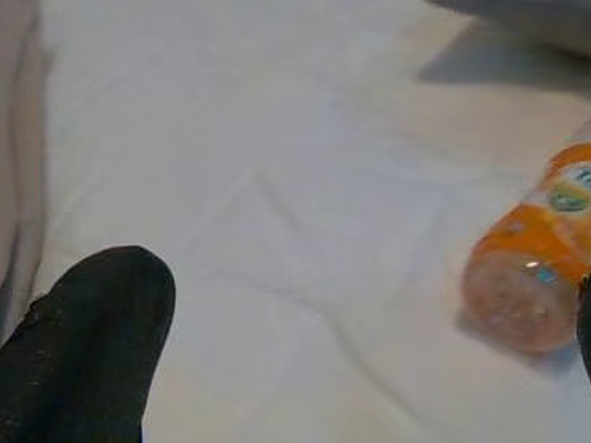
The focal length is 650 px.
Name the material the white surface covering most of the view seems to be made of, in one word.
Fabric

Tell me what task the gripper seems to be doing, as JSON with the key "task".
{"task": "reaching for or picking up a bottle"}

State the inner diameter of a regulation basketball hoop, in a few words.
18 inches (about 46 cm)

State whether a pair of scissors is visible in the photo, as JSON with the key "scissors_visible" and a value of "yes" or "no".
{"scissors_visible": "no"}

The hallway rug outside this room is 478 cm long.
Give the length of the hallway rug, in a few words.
478 cm

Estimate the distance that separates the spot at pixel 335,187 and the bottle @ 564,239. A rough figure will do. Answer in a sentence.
The vector from the spot at pixel 335,187 to the bottle @ 564,239 has a length of 16 cm.

